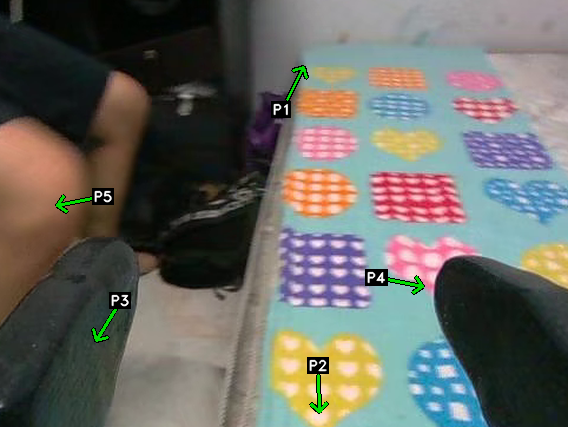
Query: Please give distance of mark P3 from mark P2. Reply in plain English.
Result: That's roughly 42.0 centimeters.
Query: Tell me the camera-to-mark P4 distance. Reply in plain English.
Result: That's 59.9 centimeters.
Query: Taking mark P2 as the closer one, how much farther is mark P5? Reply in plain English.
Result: Approximately 13.4 centimeters.
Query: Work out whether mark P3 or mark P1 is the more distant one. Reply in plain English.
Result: Mark P1, it's more distant.
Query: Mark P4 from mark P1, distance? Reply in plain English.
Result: Straight line: 78.2 centimeters.
